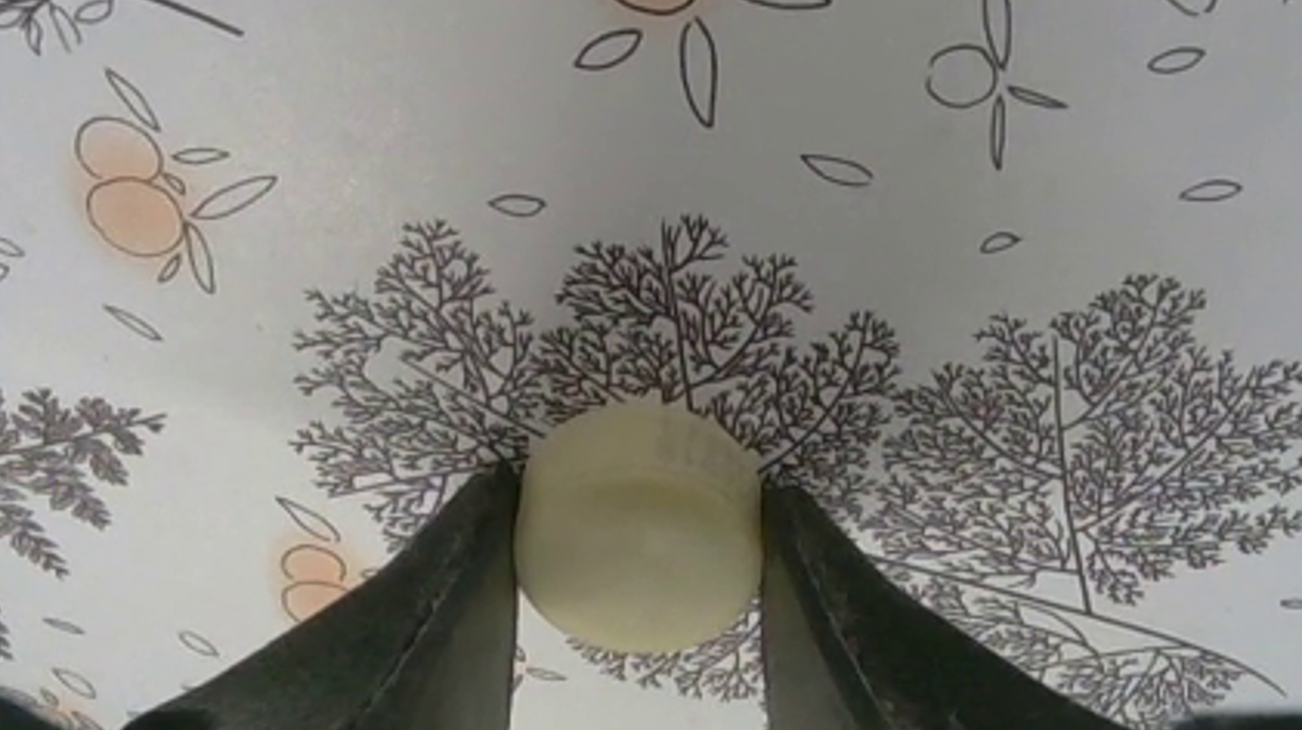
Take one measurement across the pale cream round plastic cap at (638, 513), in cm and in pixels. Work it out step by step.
Actual span ≈ 3.0 cm
Edge pixels: (638, 403), (638, 651)
Span in the image = 651 − 403 = 248 px
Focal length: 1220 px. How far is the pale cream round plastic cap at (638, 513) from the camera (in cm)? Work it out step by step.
Depth = focal length × actual span ÷ span in the image = 1220 × 3.0 ÷ 248 = 14.8 cm
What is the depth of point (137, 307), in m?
0.136
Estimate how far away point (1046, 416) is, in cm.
14.1
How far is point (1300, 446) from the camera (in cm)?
14.2
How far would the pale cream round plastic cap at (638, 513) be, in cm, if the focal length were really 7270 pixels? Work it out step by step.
Depth = focal length × actual span ÷ span in the image = 7270 × 3.0 ÷ 248 = 87.9 cm
